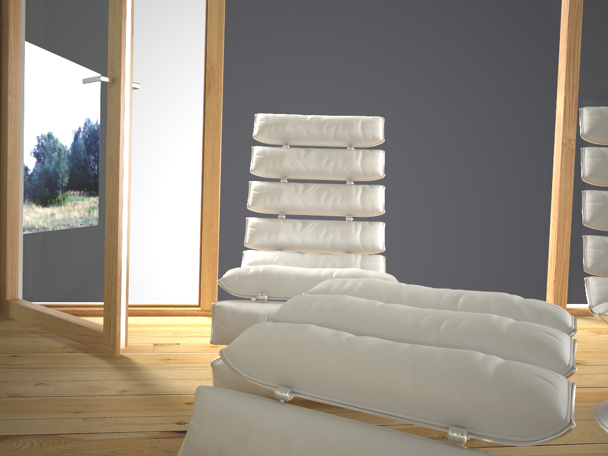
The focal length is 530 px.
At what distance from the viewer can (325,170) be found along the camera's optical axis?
7.22 feet

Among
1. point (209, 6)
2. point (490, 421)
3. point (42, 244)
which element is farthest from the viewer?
point (209, 6)

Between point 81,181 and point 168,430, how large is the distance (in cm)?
109

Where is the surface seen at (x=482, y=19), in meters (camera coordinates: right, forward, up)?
(0.93, 2.75, 1.01)

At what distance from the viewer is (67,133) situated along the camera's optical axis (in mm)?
2099

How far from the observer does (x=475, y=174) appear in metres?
2.78

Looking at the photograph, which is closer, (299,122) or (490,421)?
(490,421)

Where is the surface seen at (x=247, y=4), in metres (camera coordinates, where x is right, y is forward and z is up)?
(-0.28, 2.58, 1.02)

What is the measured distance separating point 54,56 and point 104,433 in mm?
1535

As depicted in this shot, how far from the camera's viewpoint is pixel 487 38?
109 inches

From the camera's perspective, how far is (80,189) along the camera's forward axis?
205cm

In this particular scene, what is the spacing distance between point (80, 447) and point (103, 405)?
9.6 inches

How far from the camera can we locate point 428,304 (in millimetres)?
1096

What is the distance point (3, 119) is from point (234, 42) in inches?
44.2

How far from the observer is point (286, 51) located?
262cm

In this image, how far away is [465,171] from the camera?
9.10 ft

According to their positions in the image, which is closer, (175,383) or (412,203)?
(175,383)

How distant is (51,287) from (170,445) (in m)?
1.18

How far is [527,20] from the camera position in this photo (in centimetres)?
278

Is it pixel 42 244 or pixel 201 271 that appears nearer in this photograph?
pixel 42 244

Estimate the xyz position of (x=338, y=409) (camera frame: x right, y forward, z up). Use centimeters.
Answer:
(10, 154, -58)

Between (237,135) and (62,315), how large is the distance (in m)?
1.13

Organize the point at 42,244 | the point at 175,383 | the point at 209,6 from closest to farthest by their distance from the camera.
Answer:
the point at 175,383 → the point at 42,244 → the point at 209,6
